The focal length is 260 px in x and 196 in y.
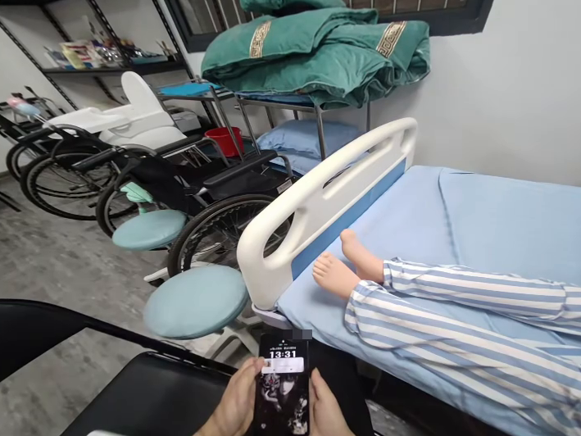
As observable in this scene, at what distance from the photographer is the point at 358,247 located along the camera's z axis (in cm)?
50.5

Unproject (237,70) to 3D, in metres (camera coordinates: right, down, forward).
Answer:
(-0.215, -0.834, 1.229)

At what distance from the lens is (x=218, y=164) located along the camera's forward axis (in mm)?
1494

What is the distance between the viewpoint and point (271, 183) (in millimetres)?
1342

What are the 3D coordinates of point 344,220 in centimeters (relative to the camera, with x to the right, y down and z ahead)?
(14.7, 0.9, 67.4)

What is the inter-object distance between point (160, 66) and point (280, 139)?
1.210 meters

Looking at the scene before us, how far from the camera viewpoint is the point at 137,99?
1.378m

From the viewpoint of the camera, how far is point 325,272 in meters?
0.454

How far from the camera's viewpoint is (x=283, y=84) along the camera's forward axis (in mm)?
1085

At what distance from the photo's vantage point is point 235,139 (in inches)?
68.62

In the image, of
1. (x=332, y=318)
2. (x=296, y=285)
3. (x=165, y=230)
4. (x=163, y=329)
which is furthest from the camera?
(x=165, y=230)

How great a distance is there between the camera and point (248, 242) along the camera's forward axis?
44.9 centimetres

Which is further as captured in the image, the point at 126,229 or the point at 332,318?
the point at 126,229

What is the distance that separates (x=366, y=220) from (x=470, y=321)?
414 mm

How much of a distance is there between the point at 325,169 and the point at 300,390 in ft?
1.640

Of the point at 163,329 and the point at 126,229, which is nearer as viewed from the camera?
the point at 163,329

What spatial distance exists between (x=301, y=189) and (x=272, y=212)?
8.3 cm

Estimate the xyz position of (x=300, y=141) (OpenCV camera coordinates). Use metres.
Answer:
(0.063, -0.536, 1.439)

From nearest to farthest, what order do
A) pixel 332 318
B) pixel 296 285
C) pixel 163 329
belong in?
1. pixel 332 318
2. pixel 296 285
3. pixel 163 329

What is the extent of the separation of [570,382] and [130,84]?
1883 mm

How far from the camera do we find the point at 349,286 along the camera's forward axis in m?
0.462

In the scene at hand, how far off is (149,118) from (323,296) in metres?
1.296

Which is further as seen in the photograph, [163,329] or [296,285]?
[163,329]
